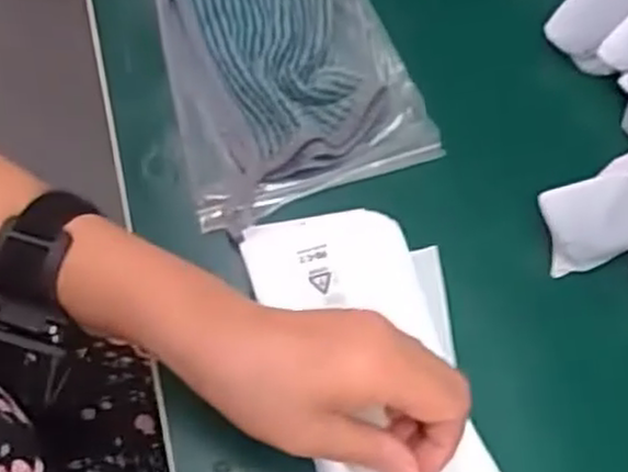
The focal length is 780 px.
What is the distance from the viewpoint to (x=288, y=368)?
0.31 m

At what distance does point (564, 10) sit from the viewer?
0.47m

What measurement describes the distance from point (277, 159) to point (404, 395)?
0.19 metres

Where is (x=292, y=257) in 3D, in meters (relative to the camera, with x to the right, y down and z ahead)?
(-0.011, 0.011, 0.404)

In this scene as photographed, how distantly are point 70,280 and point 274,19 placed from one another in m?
0.23

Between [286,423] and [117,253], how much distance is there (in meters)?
0.11

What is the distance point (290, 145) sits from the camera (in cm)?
45.4

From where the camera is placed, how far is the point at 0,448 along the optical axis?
0.890 ft

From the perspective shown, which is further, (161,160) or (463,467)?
(161,160)

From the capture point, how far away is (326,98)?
473 millimetres

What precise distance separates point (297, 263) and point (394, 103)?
0.13 m

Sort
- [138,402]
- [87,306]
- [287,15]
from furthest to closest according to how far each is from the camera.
[287,15]
[138,402]
[87,306]

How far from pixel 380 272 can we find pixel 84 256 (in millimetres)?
152

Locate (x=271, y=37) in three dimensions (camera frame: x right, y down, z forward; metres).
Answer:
(-0.026, -0.122, 0.495)

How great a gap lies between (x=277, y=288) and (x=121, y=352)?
17.3 centimetres

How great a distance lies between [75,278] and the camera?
1.148 feet

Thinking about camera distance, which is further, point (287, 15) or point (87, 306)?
point (287, 15)

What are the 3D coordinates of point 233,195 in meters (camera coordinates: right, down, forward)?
(-0.046, -0.022, 0.451)

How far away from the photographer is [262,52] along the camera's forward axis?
0.49m

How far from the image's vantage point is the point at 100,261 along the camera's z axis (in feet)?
1.16

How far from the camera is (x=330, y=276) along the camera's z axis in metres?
0.40

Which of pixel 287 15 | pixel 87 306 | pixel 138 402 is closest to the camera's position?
pixel 87 306
